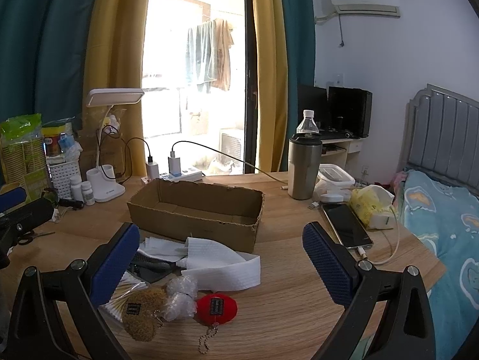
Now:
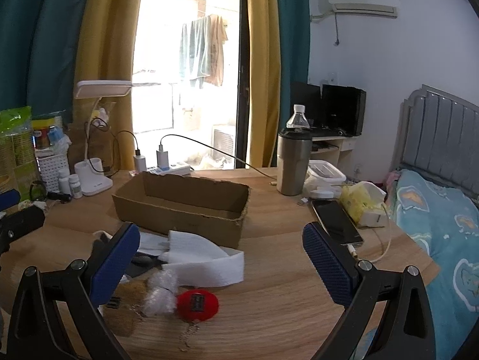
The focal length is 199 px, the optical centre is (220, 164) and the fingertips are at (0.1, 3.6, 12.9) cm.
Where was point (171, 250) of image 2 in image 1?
[189, 257]
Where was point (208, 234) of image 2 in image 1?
[224, 239]
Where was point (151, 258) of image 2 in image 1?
[169, 264]
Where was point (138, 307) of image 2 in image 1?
[158, 312]
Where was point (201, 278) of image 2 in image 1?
[219, 282]
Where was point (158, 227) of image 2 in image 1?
[173, 233]
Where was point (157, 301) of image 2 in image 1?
[178, 306]
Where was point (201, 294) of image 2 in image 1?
[220, 298]
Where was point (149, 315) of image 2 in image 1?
[170, 320]
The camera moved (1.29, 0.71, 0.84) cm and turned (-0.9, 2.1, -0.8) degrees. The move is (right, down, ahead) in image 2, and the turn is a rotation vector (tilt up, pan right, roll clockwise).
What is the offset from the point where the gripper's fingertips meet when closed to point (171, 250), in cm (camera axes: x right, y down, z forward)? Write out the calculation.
Match in image 1: (189, 257)
Lens distortion: small
Without the rotation = (189, 257) rotated by (0.9, -2.1, 0.8) degrees = (180, 253)
Disparity in x = 180 - 171 = 9 px, too small to triangulate
Estimated depth: about 26.5 cm
Right of the camera: about -7.1 cm
Down from the camera: about 12.6 cm
From the fingertips = (right, down, depth) - fingertips = (-7.1, 12.6, 26.5) - (0.1, 3.6, 12.9) = (-7.2, 9.0, 13.6) cm
Between the fingers? no
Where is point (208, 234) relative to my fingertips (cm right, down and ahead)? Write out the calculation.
Match in image 1: (224, 239)
Lens distortion: small
Without the rotation = (224, 239) rotated by (0.9, -2.1, 0.8) degrees = (216, 235)
Disparity in x = 216 - 208 = 8 px, too small to triangulate
Estimated depth: about 31.5 cm
Right of the camera: about -1.9 cm
Down from the camera: about 11.6 cm
From the fingertips = (right, down, depth) - fingertips = (-1.9, 11.6, 31.5) - (0.1, 3.6, 12.9) = (-2.0, 8.0, 18.6) cm
Between the fingers? no
